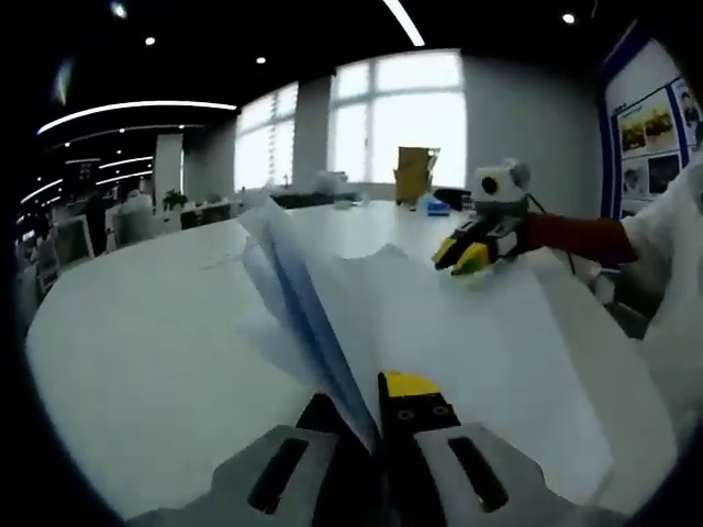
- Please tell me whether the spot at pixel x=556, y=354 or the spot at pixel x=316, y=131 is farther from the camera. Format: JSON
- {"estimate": "spot at pixel x=316, y=131"}
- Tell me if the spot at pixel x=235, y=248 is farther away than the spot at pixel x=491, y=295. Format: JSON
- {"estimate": true}
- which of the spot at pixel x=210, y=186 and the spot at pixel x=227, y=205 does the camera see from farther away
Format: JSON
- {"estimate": "spot at pixel x=210, y=186"}
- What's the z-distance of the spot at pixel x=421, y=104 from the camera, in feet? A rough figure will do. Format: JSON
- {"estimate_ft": 7}
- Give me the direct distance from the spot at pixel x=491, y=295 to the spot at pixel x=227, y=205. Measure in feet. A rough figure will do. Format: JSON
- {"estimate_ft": 11}
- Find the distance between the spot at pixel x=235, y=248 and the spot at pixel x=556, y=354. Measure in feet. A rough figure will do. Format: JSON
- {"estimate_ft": 2}
